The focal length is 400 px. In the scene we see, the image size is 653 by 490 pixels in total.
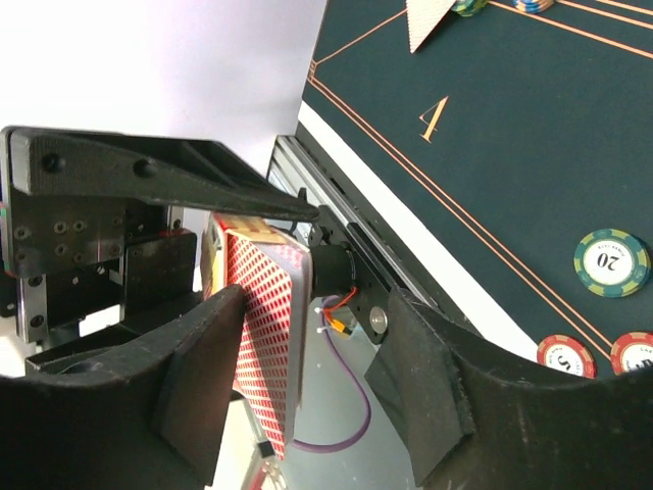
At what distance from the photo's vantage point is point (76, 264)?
18.0 cm

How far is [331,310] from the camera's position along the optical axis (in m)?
0.498

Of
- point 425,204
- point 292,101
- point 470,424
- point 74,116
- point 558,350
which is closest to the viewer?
point 470,424

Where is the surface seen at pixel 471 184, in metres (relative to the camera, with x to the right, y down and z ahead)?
(0.127, -0.051, 0.344)

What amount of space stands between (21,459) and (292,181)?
0.609 metres

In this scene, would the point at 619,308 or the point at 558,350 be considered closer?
the point at 619,308

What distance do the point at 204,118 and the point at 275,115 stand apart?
11.5cm

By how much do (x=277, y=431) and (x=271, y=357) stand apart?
2.3cm

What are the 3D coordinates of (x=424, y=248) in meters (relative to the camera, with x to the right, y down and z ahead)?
(0.099, 0.005, 0.397)

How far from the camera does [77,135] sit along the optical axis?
6.10 inches

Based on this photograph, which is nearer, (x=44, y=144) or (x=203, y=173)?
(x=44, y=144)

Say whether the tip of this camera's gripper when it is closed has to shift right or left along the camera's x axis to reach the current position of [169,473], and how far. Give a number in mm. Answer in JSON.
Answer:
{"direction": "left", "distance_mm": 27}

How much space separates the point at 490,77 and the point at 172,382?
33.6 centimetres

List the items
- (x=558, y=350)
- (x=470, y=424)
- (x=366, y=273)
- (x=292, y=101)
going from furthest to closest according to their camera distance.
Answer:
1. (x=292, y=101)
2. (x=366, y=273)
3. (x=558, y=350)
4. (x=470, y=424)

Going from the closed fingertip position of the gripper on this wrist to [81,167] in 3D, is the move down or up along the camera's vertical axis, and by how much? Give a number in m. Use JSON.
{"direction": "up", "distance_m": 0.048}

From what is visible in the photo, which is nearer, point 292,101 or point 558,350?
point 558,350

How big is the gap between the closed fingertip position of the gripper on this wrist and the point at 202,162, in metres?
0.095

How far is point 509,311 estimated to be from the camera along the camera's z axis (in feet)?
1.040

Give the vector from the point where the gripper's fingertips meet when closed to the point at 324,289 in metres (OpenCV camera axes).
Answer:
(0.004, 0.035, 0.320)

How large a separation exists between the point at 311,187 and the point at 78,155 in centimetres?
44.6

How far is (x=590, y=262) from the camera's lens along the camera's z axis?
251mm

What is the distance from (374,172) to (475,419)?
411 mm

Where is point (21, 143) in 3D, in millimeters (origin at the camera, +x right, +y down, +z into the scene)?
(-107, -36, 141)

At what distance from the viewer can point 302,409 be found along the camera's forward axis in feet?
2.120

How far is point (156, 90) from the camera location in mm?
551

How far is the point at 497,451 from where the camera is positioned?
61mm

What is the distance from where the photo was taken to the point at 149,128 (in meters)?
0.580
